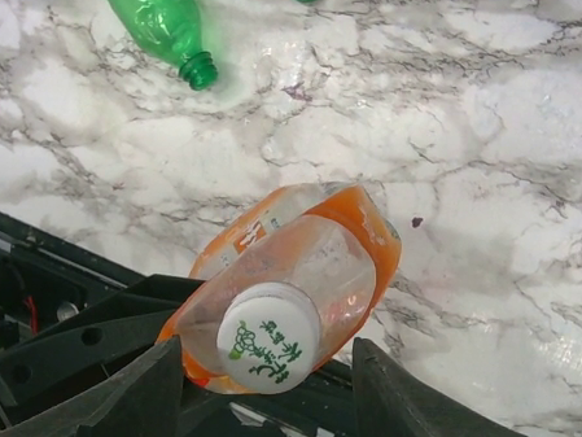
Operator: The orange bottle at <274, 313> is not as close as the slim green bottle at <149, 1> to which side edge of the photo, right or left?
Robot: Left.
Operator: A time-of-flight sensor at the camera times light round trips. Which gives the longer round trip: the orange bottle at <274, 313> or the slim green bottle at <149, 1>?
Robot: The slim green bottle.
Operator: If the arm swaps the places of the orange bottle at <274, 313> and the slim green bottle at <149, 1>, which way does the orange bottle at <274, 313> travel in the image, left or right?
Robot: Left.
